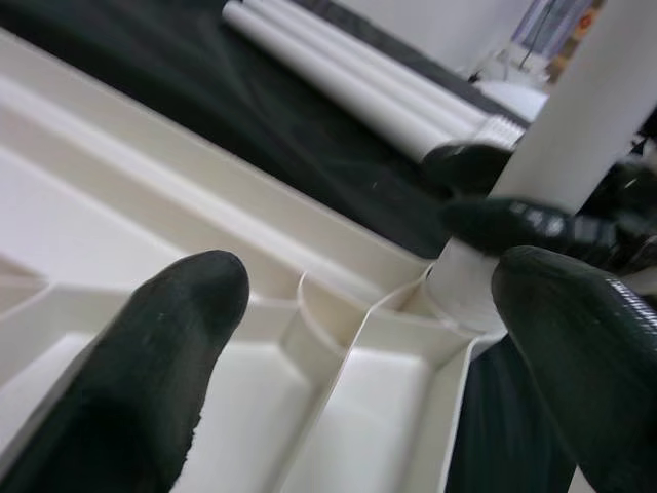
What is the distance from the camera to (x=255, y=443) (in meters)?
0.162

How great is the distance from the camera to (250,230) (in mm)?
264

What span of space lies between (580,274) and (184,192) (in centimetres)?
23.9

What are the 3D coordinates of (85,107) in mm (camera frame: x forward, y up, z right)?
(274, 93, -164)

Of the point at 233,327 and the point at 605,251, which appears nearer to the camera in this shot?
the point at 233,327

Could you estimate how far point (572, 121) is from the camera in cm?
16.8

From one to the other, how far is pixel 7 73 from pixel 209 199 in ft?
0.548

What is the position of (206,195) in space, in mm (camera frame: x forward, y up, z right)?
(271, 33, -82)

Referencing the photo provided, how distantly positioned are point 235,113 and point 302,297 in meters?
0.250

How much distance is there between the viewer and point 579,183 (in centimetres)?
17.5

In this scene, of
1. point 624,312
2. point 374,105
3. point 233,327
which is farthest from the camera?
point 374,105

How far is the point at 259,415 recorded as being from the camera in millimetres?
173

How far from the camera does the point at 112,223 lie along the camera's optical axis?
235 millimetres

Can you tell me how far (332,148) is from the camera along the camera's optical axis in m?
0.400

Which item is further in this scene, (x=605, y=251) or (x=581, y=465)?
(x=605, y=251)

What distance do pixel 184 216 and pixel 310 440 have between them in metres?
0.143

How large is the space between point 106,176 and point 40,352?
11.6 cm

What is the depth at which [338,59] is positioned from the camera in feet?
1.665

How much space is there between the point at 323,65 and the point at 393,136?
0.144 meters

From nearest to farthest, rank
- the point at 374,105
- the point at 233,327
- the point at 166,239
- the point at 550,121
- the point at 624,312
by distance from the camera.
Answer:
the point at 624,312 < the point at 233,327 < the point at 550,121 < the point at 166,239 < the point at 374,105

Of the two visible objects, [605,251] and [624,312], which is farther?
[605,251]

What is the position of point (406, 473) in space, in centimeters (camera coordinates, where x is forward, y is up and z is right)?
(17.6, -9.6, 3.1)

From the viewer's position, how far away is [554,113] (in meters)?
0.173
